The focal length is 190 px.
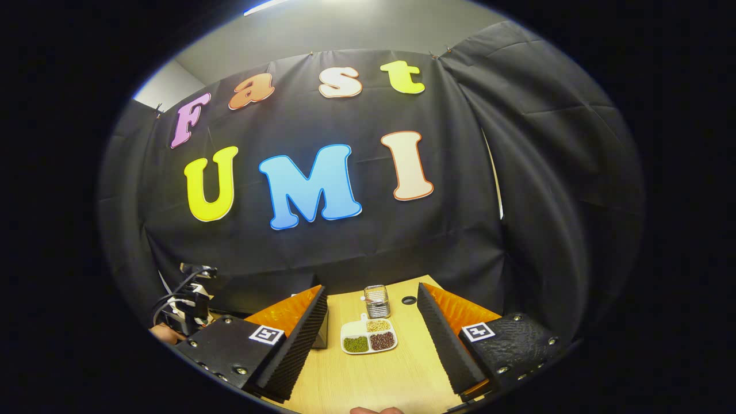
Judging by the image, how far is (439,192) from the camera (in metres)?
0.728

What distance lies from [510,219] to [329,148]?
849 millimetres

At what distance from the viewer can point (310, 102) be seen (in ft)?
2.006

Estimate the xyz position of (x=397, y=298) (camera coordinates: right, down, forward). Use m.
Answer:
(0.105, 0.370, 0.616)

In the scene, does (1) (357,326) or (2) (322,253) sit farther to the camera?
(2) (322,253)

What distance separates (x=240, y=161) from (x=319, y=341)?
0.748 metres

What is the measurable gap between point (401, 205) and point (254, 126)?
2.334 ft

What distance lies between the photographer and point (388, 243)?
707 mm

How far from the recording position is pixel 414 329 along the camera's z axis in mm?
428

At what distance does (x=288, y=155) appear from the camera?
61.2 cm

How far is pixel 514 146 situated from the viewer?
21.64 inches

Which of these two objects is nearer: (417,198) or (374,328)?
(374,328)

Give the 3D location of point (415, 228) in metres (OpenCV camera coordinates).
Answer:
(0.186, 0.079, 0.719)

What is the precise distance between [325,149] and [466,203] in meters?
0.636

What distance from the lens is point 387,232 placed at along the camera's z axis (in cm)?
70.3

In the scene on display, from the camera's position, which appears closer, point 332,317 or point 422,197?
point 332,317

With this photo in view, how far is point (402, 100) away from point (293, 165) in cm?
57.0

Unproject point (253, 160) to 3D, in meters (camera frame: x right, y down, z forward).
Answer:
(-0.444, -0.223, 0.586)

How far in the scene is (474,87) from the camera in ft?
2.015

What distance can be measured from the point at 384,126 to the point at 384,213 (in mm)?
397

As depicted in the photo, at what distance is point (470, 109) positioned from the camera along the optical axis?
2.259 feet
